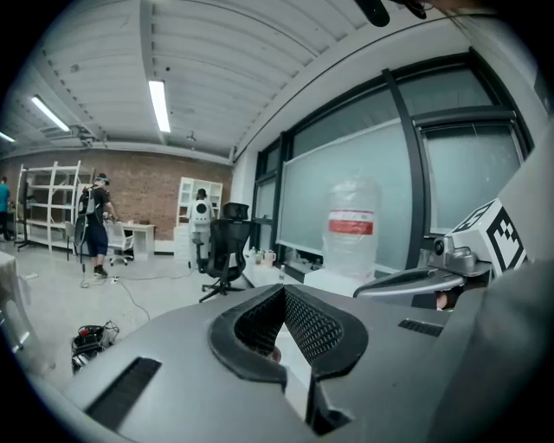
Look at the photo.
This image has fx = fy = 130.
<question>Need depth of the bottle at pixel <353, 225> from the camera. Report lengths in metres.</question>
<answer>0.494 m</answer>
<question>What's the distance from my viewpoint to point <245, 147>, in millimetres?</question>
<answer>2693 mm</answer>
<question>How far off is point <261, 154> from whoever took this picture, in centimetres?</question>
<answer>273.2 cm</answer>
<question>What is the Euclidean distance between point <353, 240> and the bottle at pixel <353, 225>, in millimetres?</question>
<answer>60 mm</answer>
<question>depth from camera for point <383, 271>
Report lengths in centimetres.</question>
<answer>81.6 cm</answer>
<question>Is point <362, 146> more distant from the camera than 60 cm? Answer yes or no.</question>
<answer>yes</answer>
